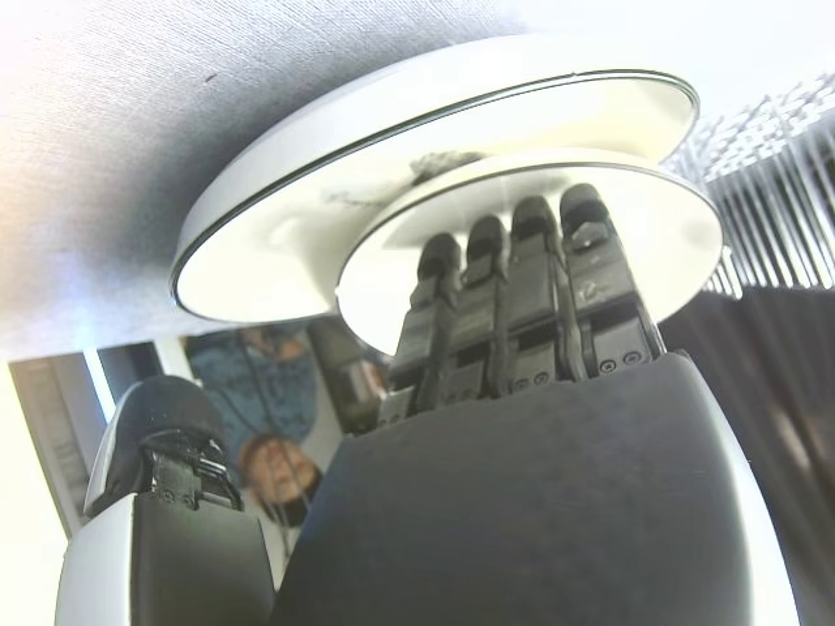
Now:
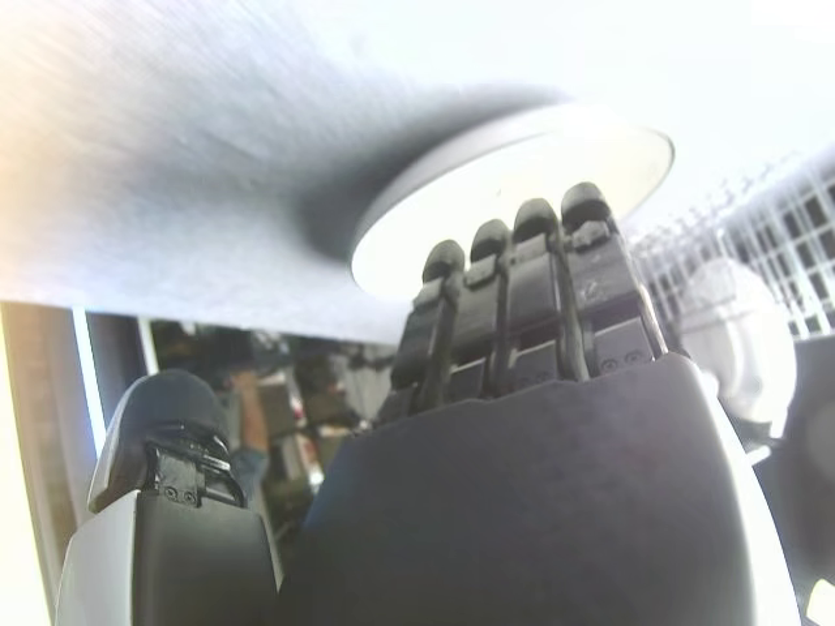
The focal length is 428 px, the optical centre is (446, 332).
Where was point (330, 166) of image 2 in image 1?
[112, 213]
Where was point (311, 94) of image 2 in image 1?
out of view
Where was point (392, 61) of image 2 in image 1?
[41, 82]
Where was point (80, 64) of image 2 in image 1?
out of view
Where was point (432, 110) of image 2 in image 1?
[209, 118]
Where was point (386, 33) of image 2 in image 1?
out of view
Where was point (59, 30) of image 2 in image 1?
out of view
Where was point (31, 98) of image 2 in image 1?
out of view
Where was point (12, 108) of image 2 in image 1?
out of view
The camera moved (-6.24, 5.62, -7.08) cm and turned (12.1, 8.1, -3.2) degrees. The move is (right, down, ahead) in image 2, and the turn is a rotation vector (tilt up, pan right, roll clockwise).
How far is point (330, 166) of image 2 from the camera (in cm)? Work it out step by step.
Match in image 1: (112, 213)
Lens distortion: small
With the camera's turn undone = (112, 213) rotated by (-12.1, -8.1, 3.2) degrees = (26, 276)
Shift in x = 26 − 330 = -304 px
Pixels from centre = 26 − 446 = -420 px
Depth = (focal length × move right − pixels from centre × move ahead) ÷ shift = (428 × (-6.24) − (-420) × (-7.08)) ÷ (-304) = (-2670.72 − 2973.6) ÷ (-304) = -5644.32 ÷ (-304) = 18.6 cm
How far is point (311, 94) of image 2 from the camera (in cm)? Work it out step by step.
Match in image 1: out of view, so can't triangulate
Depth ≈ 14.4 cm
